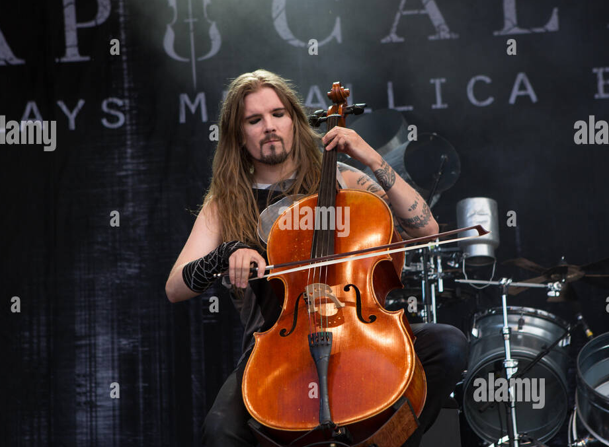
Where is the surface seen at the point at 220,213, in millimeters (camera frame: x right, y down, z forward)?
(-256, -30, 2580)

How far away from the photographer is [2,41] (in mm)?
4153

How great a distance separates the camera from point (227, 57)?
13.5 ft

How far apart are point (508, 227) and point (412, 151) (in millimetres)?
666

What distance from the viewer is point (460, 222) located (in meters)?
3.84

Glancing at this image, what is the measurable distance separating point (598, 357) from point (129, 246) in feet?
7.25

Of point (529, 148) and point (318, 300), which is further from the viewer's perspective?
point (529, 148)

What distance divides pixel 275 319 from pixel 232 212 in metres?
0.48

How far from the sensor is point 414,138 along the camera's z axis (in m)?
3.94

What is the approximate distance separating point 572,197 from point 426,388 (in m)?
2.24

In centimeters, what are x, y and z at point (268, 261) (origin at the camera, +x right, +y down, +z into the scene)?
(-9, 10, 219)

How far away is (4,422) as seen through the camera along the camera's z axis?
3866 millimetres

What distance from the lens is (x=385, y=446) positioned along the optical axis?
1821mm

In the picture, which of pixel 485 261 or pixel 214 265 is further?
pixel 485 261

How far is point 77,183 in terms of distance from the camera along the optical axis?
4072 millimetres

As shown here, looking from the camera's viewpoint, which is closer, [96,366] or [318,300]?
[318,300]

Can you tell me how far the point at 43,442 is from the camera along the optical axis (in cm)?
385

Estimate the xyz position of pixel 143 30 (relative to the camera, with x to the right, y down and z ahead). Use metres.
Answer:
(-0.78, -0.93, 4.13)

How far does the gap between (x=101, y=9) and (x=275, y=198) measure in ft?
6.65

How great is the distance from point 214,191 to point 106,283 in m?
1.54

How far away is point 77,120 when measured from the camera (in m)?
4.10
